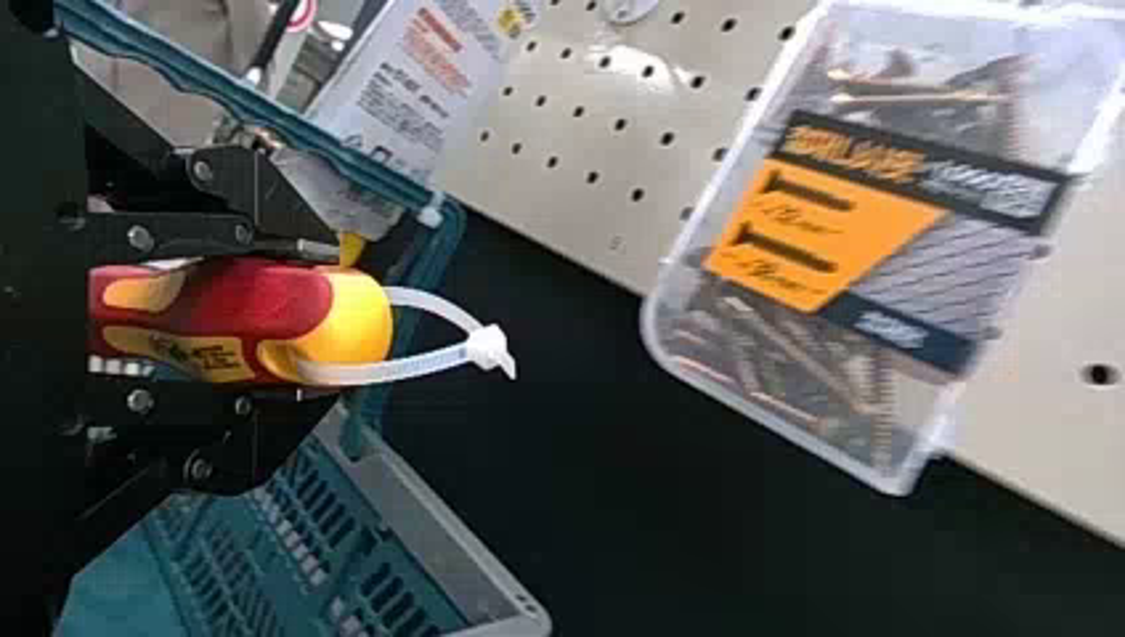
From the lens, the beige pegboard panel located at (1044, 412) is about 0.169 m away.
